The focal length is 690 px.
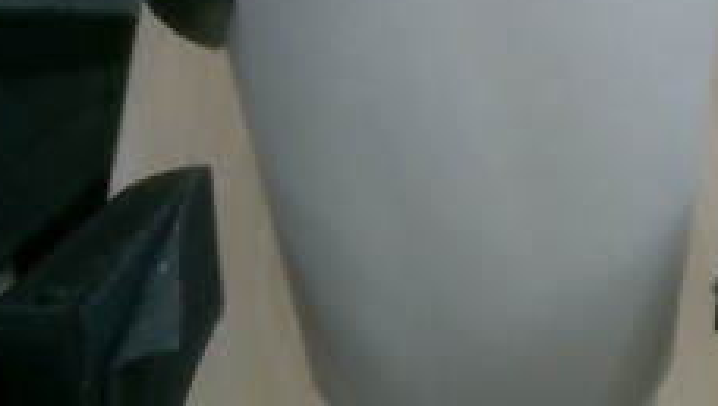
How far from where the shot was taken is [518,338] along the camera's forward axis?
9.8cm

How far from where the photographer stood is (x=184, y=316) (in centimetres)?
8.1

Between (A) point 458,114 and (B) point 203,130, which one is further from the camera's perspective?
(B) point 203,130

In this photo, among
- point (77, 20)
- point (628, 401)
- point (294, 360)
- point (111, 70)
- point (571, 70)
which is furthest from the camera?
point (77, 20)

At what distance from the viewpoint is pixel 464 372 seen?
102mm

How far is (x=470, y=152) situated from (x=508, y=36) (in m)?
0.01

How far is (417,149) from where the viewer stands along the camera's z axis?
8.4cm

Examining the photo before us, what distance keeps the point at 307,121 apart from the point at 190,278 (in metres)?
0.02

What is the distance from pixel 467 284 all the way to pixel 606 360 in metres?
0.03

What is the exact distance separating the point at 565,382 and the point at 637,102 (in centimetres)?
5.1

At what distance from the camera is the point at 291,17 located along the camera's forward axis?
0.08m

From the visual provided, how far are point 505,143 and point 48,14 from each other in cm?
44.5

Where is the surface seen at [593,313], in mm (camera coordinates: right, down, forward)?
(34, 16, 98)

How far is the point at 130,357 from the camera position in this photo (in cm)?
7.2

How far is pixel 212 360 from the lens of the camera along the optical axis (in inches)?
7.75

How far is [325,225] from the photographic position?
0.321 feet

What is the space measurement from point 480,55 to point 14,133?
29.2 centimetres

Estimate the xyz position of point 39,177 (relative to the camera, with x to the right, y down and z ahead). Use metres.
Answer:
(-0.130, -0.011, 0.293)

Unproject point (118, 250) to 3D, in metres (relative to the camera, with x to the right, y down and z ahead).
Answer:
(-0.025, 0.005, 0.075)

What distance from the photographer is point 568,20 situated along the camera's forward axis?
0.205 feet

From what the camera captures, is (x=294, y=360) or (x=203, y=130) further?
(x=203, y=130)

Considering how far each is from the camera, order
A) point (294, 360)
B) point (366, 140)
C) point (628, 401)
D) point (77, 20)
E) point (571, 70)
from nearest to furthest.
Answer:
point (571, 70) → point (366, 140) → point (628, 401) → point (294, 360) → point (77, 20)

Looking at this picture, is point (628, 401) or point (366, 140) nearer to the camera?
point (366, 140)
